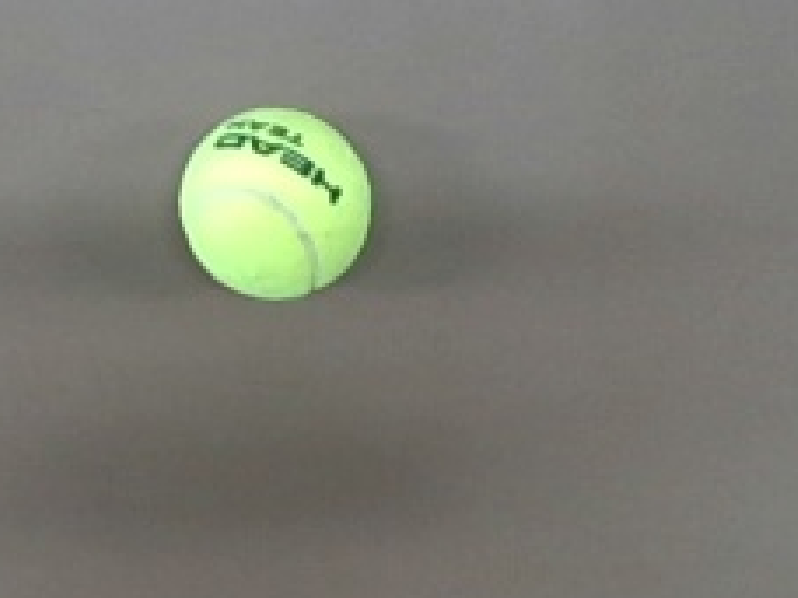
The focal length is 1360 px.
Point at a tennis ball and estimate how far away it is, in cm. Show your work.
Pixel: (271, 183)
Endpoints: (180, 204), (369, 204)
Apparent size = 369 - 180 = 189 px
Physical size ≈ 6.4 cm
Distance = focal length * physical size / apparent size = 1360 * 6.4 / 189 = 46.1 cm
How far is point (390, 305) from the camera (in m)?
0.51
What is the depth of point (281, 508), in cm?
53.4
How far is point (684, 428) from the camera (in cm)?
51.8
